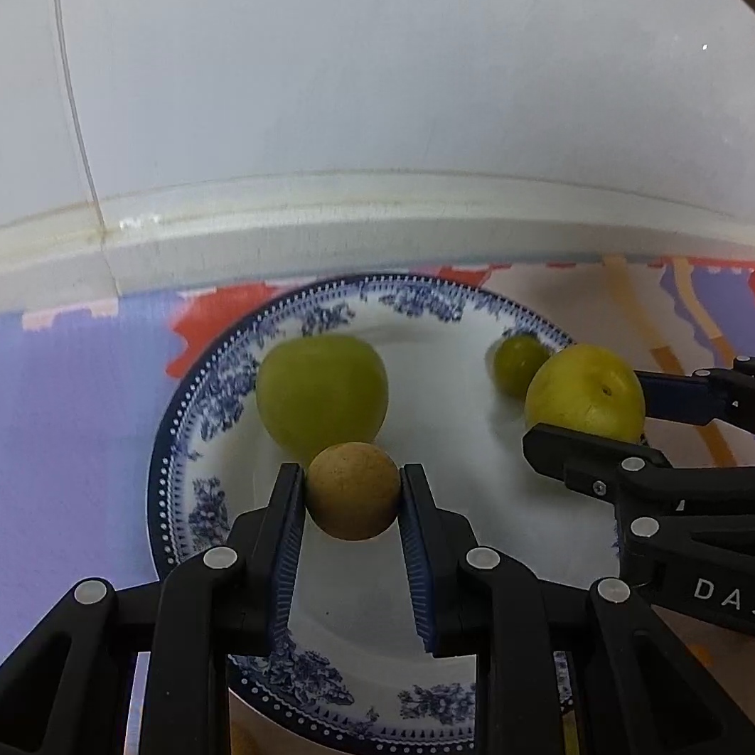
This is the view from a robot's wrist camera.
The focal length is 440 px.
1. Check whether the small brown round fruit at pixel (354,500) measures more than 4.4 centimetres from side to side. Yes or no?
no
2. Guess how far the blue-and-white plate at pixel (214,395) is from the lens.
about 175 millimetres
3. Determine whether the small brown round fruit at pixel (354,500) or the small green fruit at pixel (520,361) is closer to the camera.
the small brown round fruit
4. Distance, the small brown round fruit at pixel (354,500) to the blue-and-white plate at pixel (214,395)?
about 96 millimetres
